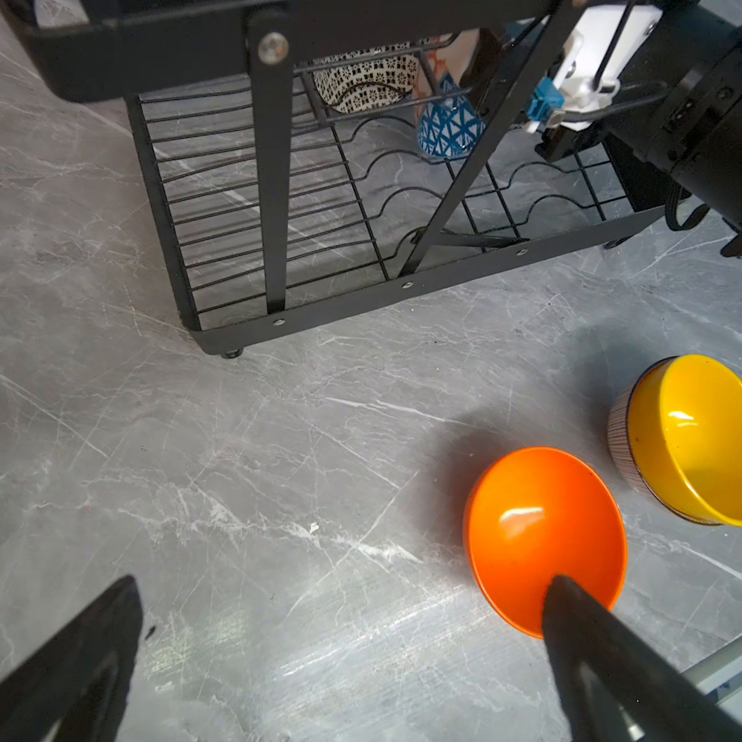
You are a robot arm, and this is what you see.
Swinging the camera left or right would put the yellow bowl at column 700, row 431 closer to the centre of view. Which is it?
right
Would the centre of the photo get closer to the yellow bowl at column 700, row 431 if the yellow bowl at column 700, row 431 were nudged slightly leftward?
yes
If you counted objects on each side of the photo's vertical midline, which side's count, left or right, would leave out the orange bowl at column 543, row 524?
left
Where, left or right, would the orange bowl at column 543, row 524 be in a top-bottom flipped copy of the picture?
right
